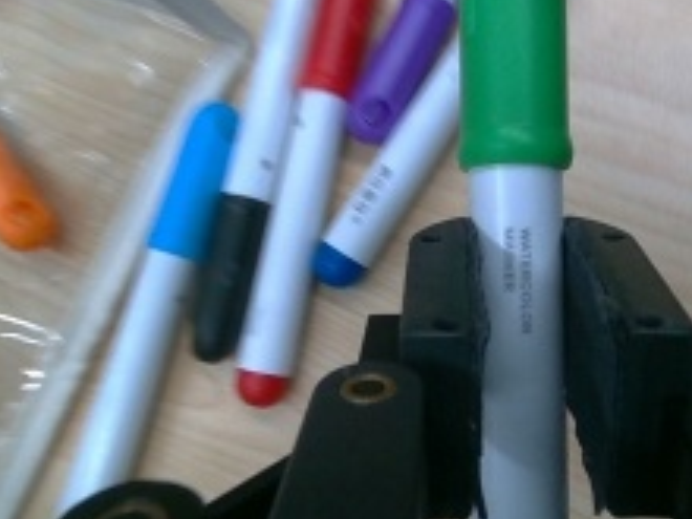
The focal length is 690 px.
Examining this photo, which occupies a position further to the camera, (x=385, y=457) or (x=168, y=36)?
(x=168, y=36)

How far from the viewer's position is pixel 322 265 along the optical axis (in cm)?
19.5

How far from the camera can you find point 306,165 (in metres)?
0.199

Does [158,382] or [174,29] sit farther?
[174,29]

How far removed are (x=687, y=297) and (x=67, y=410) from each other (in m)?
0.181

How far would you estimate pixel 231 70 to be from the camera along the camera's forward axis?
220mm

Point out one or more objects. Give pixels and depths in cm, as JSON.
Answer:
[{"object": "marker", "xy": [517, 165], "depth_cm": 9.3}]

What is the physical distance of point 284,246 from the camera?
0.197 m

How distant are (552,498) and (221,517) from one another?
4.7 cm

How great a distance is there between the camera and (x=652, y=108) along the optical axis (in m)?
0.186

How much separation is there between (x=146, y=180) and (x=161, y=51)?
4.6 centimetres

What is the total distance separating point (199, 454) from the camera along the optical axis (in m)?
0.209

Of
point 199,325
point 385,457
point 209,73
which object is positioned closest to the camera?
point 385,457

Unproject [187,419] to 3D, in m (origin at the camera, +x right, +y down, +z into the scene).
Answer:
(-0.045, 0.046, 0.212)

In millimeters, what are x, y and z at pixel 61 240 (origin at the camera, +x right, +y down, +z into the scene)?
(-87, -6, 230)

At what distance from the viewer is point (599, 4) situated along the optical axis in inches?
7.68

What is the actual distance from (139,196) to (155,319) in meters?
0.040

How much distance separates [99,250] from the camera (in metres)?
0.221
